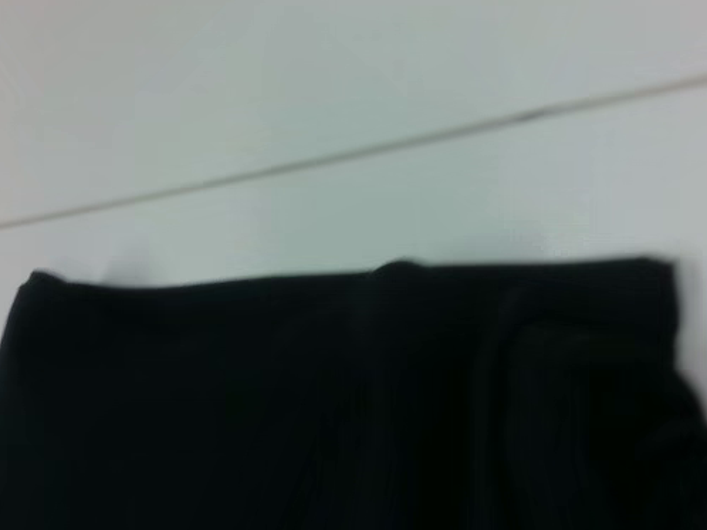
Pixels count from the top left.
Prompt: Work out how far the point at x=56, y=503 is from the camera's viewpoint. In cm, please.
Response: 33.6

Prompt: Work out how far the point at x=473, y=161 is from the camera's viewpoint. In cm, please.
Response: 32.5

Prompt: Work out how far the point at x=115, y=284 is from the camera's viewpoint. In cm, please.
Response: 38.6

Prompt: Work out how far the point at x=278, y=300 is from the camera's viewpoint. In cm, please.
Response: 33.6

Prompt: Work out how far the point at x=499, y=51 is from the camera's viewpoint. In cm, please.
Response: 34.3

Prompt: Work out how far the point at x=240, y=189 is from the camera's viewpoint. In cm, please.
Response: 37.6

